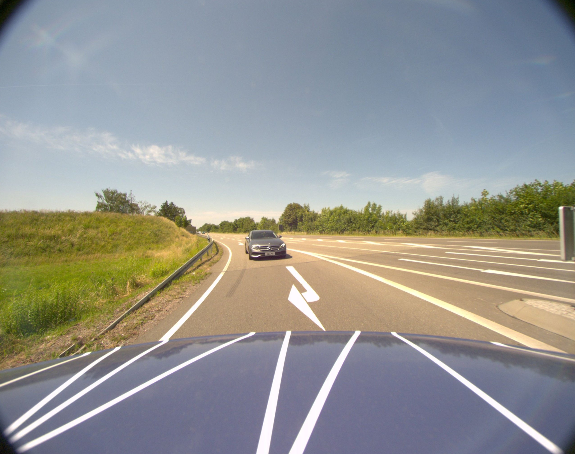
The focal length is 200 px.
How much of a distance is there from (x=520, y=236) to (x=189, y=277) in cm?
2611

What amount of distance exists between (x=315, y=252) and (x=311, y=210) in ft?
152

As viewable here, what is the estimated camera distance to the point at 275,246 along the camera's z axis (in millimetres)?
9743

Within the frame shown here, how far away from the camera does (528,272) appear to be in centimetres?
627

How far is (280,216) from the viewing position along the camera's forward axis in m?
67.3

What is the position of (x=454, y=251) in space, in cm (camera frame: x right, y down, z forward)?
(918, 136, 1110)

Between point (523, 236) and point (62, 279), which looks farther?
point (523, 236)

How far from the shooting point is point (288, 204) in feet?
202

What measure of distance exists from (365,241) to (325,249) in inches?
306

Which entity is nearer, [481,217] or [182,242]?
[481,217]

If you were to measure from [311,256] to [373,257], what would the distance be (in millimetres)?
3214

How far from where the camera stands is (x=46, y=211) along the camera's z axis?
3077 centimetres

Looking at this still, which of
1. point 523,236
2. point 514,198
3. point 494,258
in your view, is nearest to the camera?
point 494,258

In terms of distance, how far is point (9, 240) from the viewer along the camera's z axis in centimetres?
2431

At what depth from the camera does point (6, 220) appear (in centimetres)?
2691

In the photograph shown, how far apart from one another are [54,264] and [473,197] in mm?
49177

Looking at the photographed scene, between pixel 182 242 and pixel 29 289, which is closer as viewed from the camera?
pixel 29 289

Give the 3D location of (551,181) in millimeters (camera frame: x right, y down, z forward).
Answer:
(21994, -3805, 16855)

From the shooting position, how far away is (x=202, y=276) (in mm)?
7357

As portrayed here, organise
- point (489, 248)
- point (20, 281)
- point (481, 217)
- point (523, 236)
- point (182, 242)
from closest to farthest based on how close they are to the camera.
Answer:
point (489, 248) → point (20, 281) → point (523, 236) → point (481, 217) → point (182, 242)

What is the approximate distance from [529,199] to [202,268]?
26.0 meters

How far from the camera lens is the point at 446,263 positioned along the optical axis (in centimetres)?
807

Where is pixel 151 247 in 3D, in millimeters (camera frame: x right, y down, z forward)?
(-22858, 3442, 34614)
